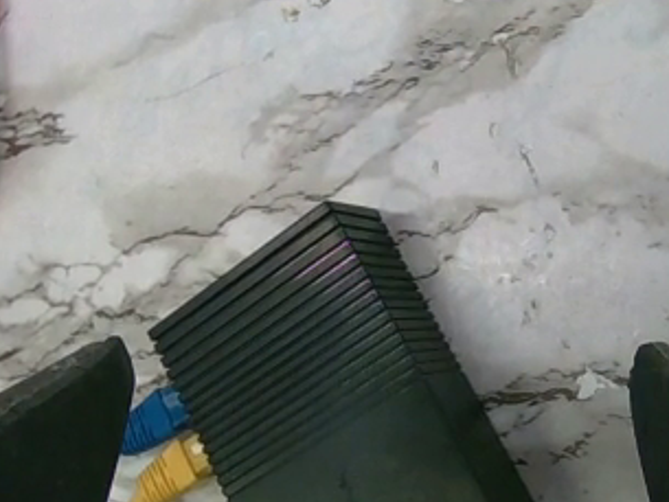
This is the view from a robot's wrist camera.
Of the spot at (x=661, y=435) and the spot at (x=422, y=279), the one with the larger depth is the spot at (x=422, y=279).
The camera sees the spot at (x=577, y=290) at a depth of twenty-one centimetres.
In camera coordinates, the spot at (x=360, y=5) has a depth of twenty-five centimetres.
The real-world distance between the spot at (x=393, y=237) and the spot at (x=577, y=290) is approximately five centimetres.
The actual distance between the spot at (x=360, y=5) and the spot at (x=297, y=272) is close to eight centimetres.
The range from the camera to the spot at (x=295, y=338) is twenty-two centimetres.
